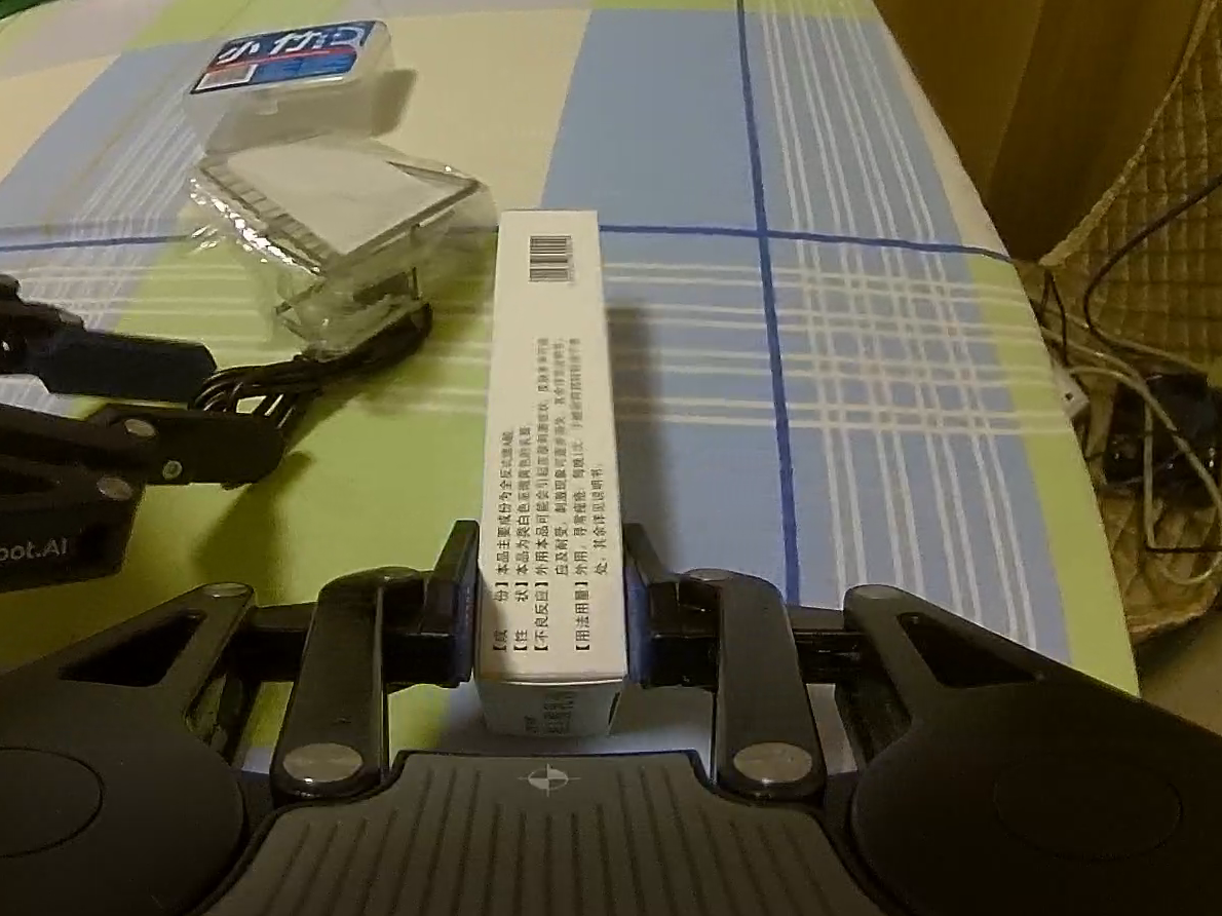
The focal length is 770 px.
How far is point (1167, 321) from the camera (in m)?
0.531
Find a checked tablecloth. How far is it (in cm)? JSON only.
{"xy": [837, 305], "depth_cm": 22.4}
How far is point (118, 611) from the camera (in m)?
0.173
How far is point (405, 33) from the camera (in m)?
0.364
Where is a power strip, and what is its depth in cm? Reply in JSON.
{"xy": [1166, 408], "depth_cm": 49.1}
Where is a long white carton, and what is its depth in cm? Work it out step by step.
Position in the image: (549, 387)
Edge pixels: (484, 470), (619, 474)
Apparent size = sqrt((619 - 484)^2 + (474 - 470)^2) = 135 px
Physical size ≈ 2.3 cm
Distance from the camera = focal length * physical size / apparent size = 770 * 2.3 / 135 = 13.1 cm
